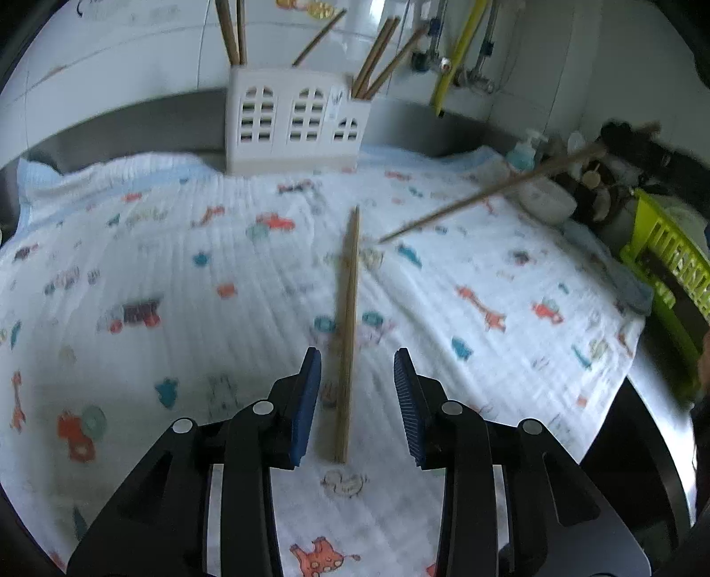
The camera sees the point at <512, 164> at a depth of 0.464 m.
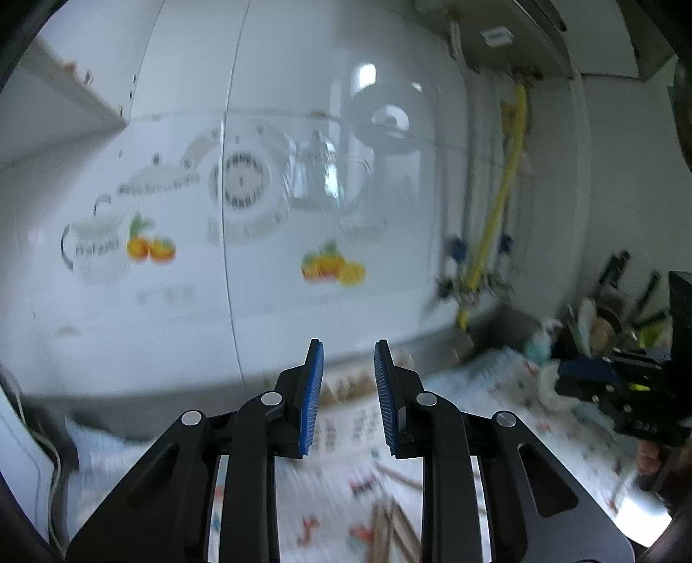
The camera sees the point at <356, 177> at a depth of 0.346 m.
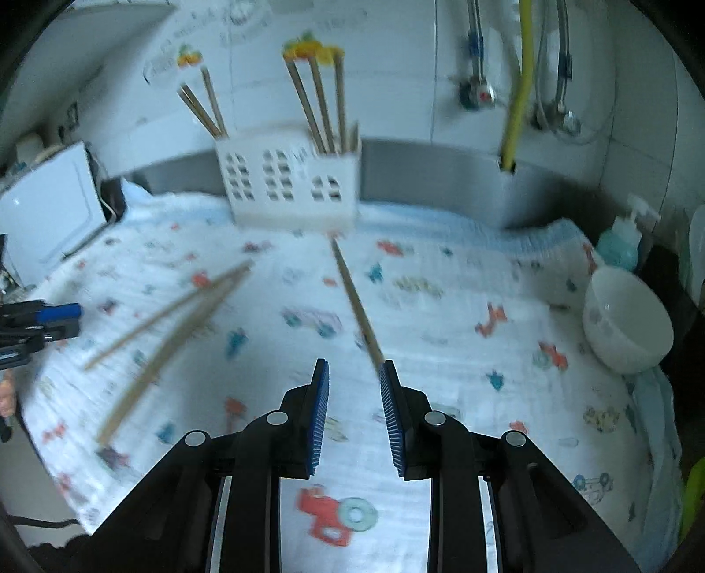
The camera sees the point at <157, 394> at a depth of 0.171 m.
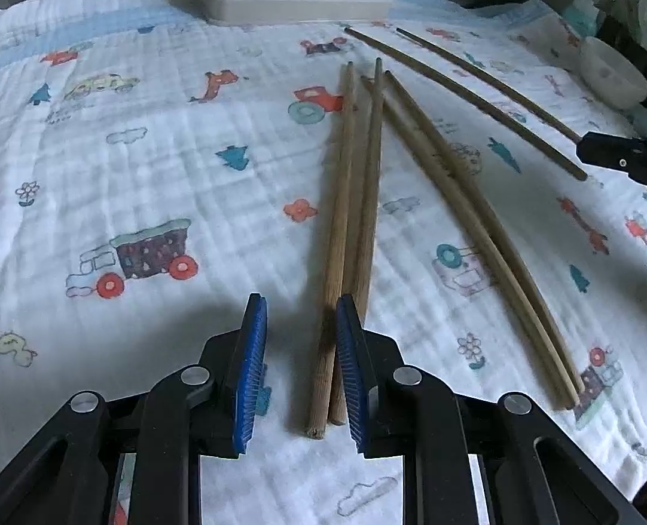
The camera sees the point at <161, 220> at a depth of 0.144 m.
